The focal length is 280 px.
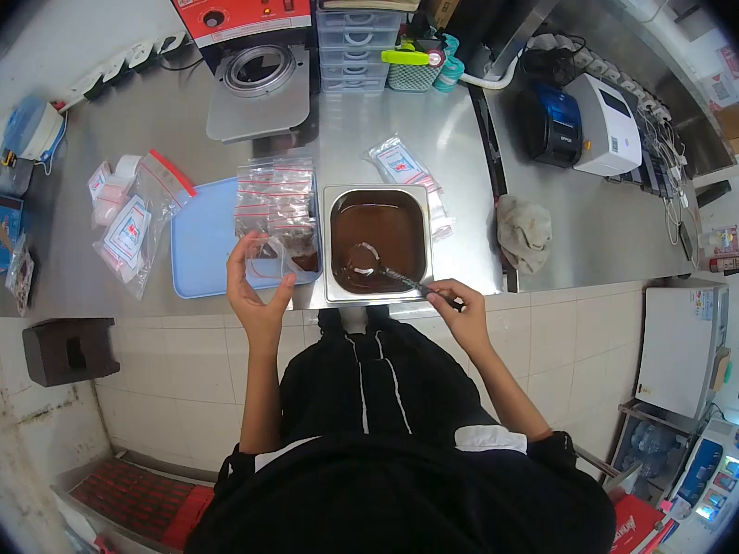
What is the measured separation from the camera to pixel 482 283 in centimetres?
111.2

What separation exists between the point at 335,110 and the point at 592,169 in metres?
0.645

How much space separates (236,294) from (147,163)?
0.463 meters

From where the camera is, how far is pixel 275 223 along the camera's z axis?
458mm

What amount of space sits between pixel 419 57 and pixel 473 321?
43.9cm

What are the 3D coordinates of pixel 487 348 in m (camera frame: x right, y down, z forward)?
(0.163, 0.097, 0.358)

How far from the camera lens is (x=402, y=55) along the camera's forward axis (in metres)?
0.375

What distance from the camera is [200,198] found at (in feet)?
1.511

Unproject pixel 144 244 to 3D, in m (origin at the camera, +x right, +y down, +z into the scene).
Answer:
(-0.454, -0.069, 0.439)

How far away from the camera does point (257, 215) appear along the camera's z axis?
0.457 metres

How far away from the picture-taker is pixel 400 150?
0.501 metres

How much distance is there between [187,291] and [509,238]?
0.627m

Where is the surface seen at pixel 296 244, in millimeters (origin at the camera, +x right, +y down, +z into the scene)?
(-124, -55, 469)

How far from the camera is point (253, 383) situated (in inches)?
12.28

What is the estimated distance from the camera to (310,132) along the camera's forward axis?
625 millimetres

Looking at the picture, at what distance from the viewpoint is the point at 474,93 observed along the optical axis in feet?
1.767

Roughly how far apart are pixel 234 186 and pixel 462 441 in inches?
20.48
